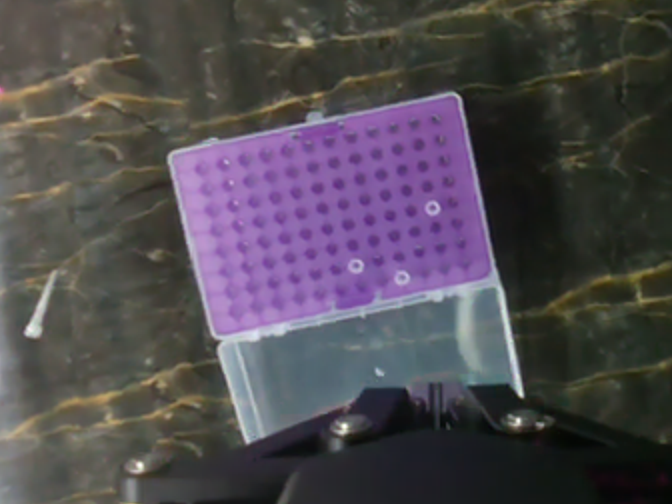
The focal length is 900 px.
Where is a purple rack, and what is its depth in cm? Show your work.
Pixel: (331, 205)
Opposite edges: (189, 247), (477, 187)
Apparent size = sqrt((477 - 189)^2 + (247 - 187)^2) = 294 px
Actual size ≈ 12.2 cm
Depth = focal length * actual size / apparent size = 900 * 12.2 / 294 = 37.3 cm
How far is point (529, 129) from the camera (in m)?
0.420
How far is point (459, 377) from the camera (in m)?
0.433
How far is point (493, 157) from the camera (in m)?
0.420
